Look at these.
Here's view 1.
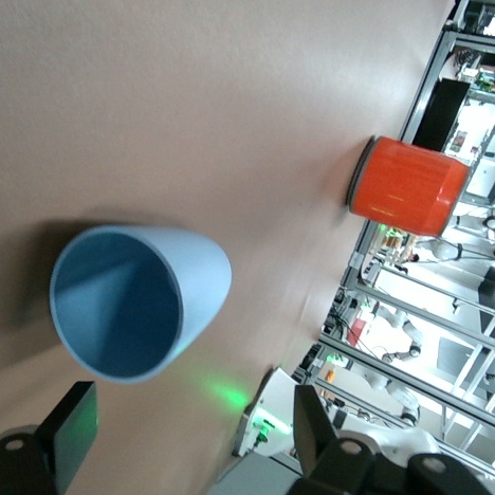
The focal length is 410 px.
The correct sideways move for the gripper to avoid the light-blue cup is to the right.
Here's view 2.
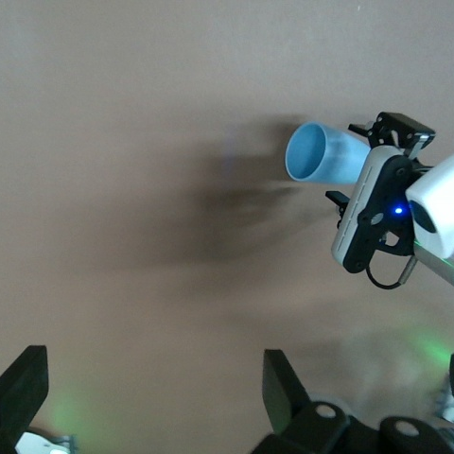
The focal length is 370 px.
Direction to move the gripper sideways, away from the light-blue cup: left.
